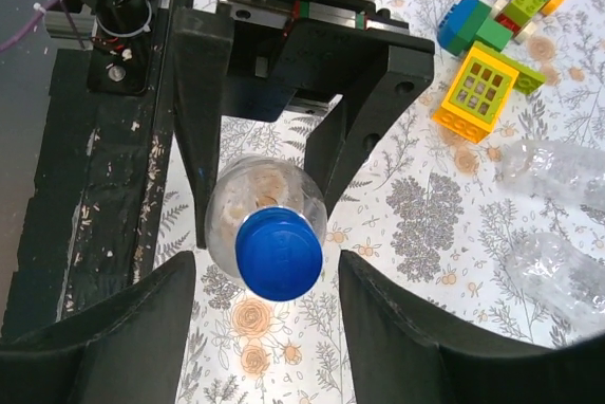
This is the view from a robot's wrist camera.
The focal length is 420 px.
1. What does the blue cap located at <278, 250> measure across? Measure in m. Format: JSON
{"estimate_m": 0.028}
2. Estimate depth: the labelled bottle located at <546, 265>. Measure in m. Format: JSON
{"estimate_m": 0.463}
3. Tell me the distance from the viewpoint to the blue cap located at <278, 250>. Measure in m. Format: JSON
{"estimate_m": 0.140}
